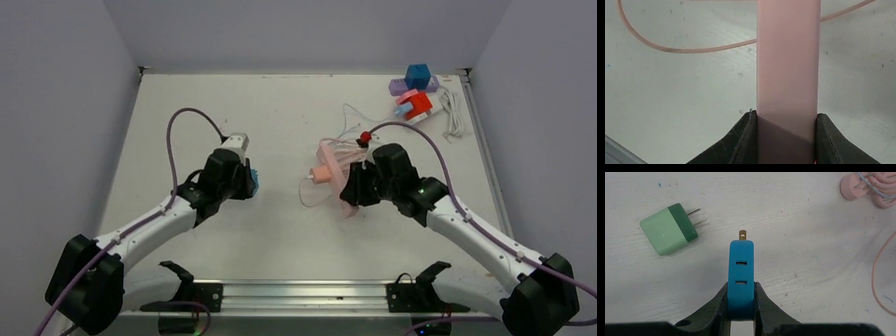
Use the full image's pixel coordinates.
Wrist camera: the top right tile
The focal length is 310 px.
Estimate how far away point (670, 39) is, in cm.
31.5
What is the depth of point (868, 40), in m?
0.24
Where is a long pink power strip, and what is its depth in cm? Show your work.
Pixel: (788, 9)
Opposite edges: (757, 54), (818, 55)
Size in the image = √((818 - 757)² + (55 - 54)²) = 61 px
True size ≈ 2.5 cm
Depth = focal length · true size / size in the image = 310 · 2.5 / 61 = 12.7 cm
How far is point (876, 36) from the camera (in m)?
0.24
